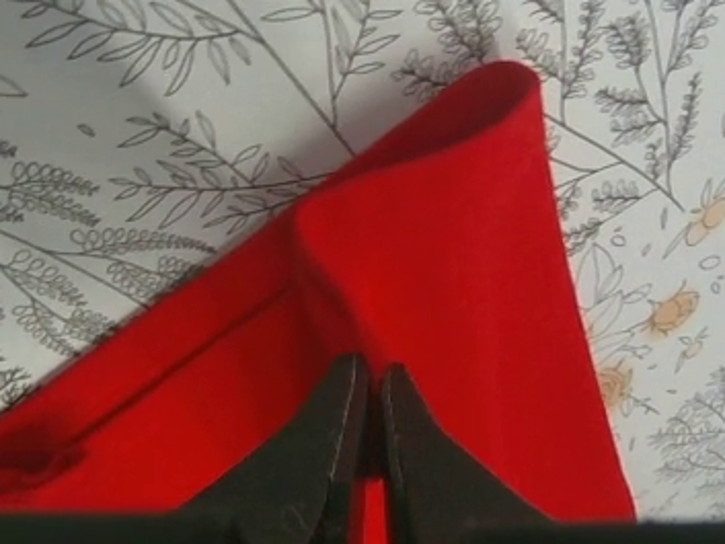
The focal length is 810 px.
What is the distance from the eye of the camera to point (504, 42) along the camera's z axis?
6.55 inches

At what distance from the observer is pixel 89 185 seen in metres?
0.14

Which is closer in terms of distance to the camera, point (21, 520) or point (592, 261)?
point (21, 520)

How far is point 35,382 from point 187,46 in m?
0.08

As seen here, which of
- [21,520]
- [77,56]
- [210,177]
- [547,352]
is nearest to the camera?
[21,520]

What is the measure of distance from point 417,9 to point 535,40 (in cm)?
3.1

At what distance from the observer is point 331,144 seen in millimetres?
163

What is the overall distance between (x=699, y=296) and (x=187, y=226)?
17.9 centimetres

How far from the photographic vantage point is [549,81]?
0.585 ft

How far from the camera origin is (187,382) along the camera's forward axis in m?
0.18

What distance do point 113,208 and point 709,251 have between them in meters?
0.18

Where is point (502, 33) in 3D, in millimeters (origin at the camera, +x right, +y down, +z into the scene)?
(29, -49, 165)

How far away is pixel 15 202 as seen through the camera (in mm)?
140

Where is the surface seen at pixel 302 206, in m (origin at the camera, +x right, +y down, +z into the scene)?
(-0.012, -0.013, 0.164)

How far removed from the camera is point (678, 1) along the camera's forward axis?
18.2 cm

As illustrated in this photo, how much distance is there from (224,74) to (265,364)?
6.7 centimetres

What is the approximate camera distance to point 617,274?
0.23 metres

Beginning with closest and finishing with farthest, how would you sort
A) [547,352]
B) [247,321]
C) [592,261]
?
[247,321] → [547,352] → [592,261]

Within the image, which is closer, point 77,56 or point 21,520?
point 21,520

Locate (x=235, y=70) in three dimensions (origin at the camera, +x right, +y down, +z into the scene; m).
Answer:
(-0.023, -0.036, 0.144)

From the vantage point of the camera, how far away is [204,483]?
190mm

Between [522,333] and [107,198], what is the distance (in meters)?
0.10

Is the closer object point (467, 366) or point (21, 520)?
point (21, 520)
